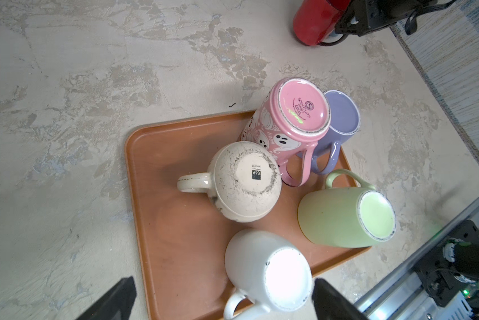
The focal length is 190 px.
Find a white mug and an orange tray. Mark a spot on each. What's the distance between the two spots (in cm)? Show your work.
White mug: pixel (241, 183), depth ≈ 21.6 cm
Orange tray: pixel (184, 232), depth ≈ 27.1 cm
Difference across the image ≈ 10.4 cm
Depth difference = 27.1 - 21.6 = 5.5 cm
Straight-line distance = √(difference across the image² + depth difference²) = √(10.4² + 5.5²) = 11.8 cm
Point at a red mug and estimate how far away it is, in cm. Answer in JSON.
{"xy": [317, 17], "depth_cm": 37.3}
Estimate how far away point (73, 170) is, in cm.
26.4
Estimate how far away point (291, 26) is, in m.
0.45
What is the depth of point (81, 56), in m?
0.31
